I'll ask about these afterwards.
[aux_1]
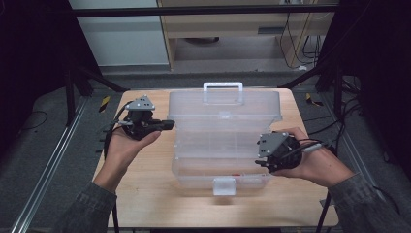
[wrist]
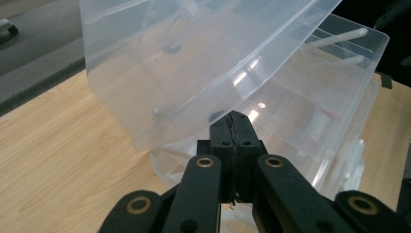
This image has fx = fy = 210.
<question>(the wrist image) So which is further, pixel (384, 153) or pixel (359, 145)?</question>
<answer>pixel (384, 153)</answer>
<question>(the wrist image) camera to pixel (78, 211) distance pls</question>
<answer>28.7 cm</answer>
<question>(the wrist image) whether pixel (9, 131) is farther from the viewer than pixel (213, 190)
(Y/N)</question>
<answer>Y</answer>
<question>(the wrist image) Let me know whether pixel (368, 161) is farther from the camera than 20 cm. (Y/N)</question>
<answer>Y</answer>
